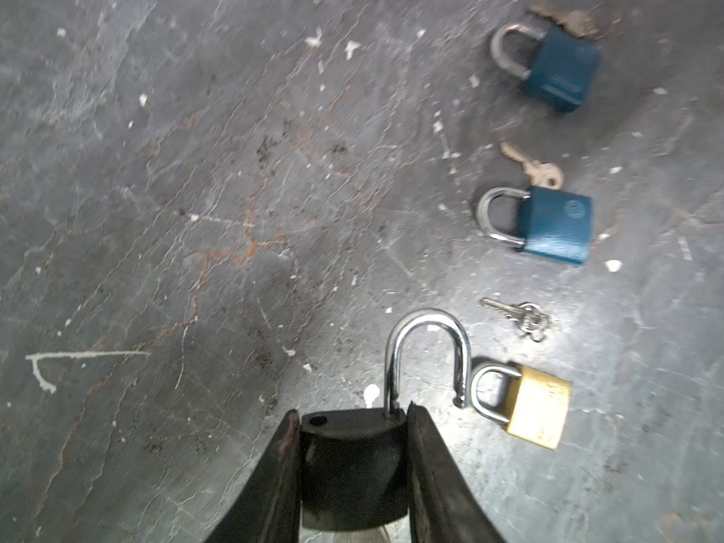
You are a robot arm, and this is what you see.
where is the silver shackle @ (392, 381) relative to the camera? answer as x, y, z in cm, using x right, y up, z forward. 1.1, -3.7, 9.6
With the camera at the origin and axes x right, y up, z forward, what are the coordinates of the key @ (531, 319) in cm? 10.1, -3.4, 17.7
